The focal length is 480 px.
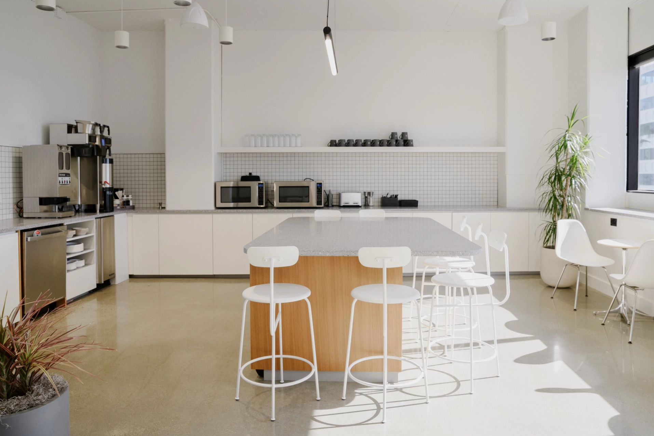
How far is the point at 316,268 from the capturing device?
2.91 m

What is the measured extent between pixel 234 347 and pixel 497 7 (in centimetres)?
475

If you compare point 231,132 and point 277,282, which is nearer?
point 277,282

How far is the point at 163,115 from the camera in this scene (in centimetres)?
642

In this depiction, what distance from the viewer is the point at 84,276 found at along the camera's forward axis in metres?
5.07

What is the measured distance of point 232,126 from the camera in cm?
649

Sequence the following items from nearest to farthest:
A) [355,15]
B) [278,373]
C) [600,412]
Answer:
[600,412]
[278,373]
[355,15]

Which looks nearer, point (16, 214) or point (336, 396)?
point (336, 396)

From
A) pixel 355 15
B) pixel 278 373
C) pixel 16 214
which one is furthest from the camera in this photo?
pixel 355 15

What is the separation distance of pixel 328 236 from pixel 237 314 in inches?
69.2

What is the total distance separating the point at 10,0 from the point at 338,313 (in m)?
4.58

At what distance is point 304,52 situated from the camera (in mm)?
6449

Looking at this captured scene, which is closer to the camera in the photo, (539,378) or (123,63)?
(539,378)

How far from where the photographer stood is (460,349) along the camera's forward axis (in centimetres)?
343

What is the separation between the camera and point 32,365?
5.26 feet

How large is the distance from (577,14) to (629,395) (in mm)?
4760

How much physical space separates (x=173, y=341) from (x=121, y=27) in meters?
4.25

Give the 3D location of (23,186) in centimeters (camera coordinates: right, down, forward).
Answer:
(-305, -32, 487)

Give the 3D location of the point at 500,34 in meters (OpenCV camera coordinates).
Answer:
(2.30, -2.44, 6.34)

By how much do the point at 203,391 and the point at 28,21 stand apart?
4.46 meters

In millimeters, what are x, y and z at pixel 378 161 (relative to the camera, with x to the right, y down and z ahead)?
(711, -768, 6555)

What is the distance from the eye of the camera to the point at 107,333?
3879 mm

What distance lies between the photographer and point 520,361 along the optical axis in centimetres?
322
